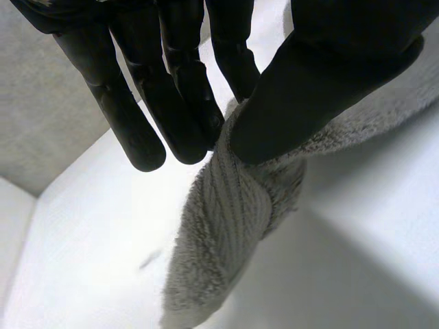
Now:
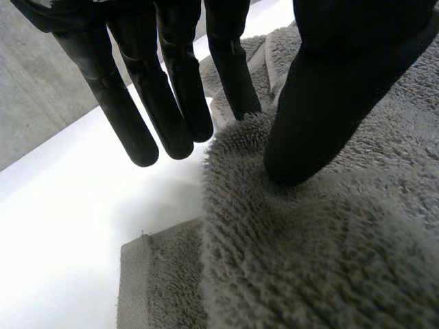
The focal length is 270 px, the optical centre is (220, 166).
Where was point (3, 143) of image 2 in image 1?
hidden
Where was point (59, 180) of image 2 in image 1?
hidden
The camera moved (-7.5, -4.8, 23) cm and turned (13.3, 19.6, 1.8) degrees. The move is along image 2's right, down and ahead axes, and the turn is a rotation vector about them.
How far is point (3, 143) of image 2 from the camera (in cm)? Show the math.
Match in image 1: hidden, so can't triangulate
Estimated depth ≈ 45.4 cm
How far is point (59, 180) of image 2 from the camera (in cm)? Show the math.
Match in image 1: hidden, so can't triangulate
Estimated depth ≈ 35.8 cm
